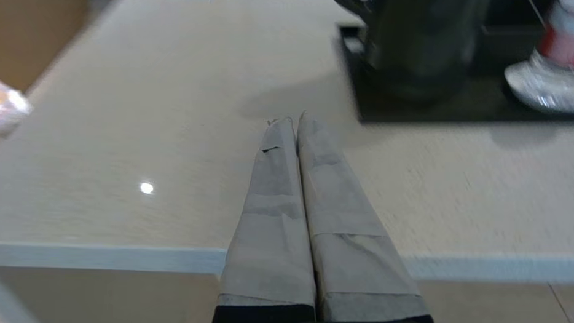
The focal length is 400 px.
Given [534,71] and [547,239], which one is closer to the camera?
[547,239]

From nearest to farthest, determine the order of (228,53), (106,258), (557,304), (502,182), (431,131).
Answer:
(106,258), (502,182), (431,131), (228,53), (557,304)

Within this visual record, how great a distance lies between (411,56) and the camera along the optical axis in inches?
19.26

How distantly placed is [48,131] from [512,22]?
65.3 centimetres

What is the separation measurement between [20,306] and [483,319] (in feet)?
3.912

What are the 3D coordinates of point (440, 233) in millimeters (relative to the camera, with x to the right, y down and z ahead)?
(141, 66, 378)

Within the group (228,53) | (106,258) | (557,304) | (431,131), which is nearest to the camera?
(106,258)

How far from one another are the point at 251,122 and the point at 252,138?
31 mm

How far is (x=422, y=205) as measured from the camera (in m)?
0.403

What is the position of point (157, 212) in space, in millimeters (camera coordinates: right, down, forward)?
(-129, 51, 390)

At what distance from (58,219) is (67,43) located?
246.3cm

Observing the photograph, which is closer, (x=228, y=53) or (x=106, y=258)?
(x=106, y=258)

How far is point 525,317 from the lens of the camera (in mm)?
1197

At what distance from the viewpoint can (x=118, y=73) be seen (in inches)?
22.69

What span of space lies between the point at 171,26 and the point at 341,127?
15.66 inches

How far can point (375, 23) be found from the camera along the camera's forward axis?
0.491 meters

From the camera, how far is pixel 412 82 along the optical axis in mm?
510

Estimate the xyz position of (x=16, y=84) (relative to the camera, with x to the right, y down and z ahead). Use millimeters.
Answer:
(-1377, -391, 1912)

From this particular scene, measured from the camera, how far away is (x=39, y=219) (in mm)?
380

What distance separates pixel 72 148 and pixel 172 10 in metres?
0.402

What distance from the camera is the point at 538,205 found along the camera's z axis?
1.327 feet

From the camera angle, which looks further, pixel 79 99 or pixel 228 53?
pixel 228 53

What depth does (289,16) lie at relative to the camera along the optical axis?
0.725 meters
